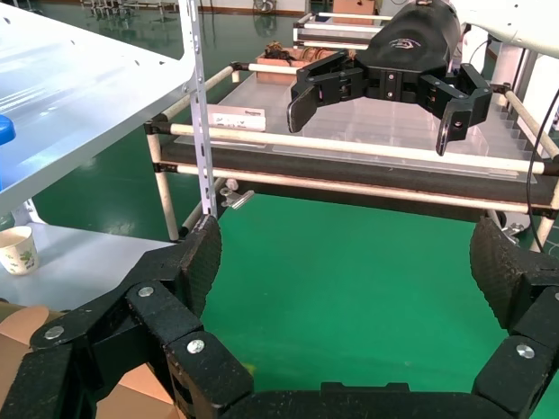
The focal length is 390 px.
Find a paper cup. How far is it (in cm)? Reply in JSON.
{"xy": [12, 243], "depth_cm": 75.6}
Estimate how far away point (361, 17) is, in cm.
309.2
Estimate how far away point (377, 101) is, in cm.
135.8
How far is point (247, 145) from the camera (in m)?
1.067
